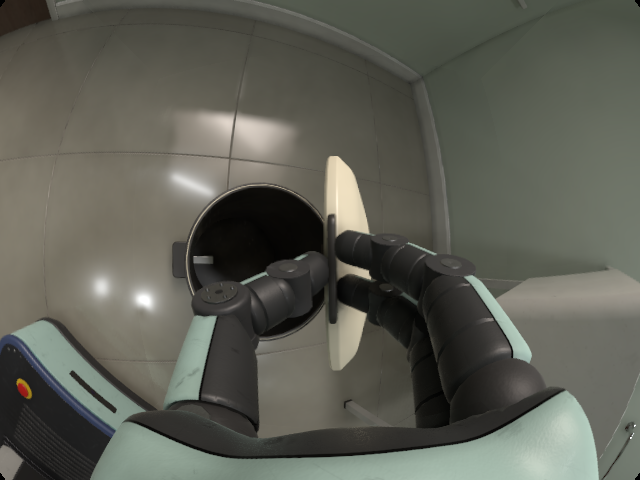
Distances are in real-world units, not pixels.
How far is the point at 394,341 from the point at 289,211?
0.797 meters

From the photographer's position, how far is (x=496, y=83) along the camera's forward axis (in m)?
0.721

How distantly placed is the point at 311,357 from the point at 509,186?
3.378 ft

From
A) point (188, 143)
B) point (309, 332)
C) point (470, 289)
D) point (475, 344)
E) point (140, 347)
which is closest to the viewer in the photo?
point (475, 344)

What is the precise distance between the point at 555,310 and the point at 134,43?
54.86 inches

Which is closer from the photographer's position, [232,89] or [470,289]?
[470,289]

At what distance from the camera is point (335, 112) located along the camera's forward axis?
2.861ft

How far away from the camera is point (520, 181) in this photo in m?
0.709

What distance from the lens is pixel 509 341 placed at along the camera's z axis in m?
0.042

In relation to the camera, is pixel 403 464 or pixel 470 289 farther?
pixel 470 289

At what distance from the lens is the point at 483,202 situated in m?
0.874

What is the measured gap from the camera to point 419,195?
3.562ft

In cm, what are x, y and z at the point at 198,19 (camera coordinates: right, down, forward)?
(-50.0, -90.8, 58.7)

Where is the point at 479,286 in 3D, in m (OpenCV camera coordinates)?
(0.056, 0.016, 0.069)

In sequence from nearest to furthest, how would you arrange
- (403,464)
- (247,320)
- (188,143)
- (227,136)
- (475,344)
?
(403,464) → (475,344) → (247,320) → (188,143) → (227,136)

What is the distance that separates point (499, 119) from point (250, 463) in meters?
1.228

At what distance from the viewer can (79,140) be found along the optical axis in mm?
412

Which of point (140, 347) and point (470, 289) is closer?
point (470, 289)

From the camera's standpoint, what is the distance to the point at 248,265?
2.125 ft

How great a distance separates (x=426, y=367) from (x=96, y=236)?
76.0cm

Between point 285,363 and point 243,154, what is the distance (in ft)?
2.237

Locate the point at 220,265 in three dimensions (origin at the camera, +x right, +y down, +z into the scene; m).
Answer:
(-0.271, 0.069, 0.609)

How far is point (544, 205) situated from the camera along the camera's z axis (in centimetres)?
62.1
